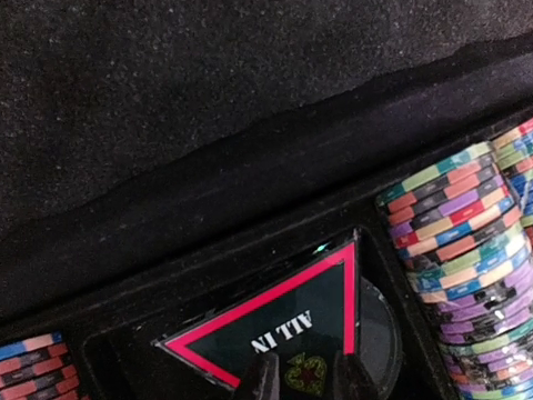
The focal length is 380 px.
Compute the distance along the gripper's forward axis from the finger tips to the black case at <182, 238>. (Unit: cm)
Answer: 1 centimeter forward.
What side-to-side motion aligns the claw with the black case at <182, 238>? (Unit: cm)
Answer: Close to 3 centimeters to the left.
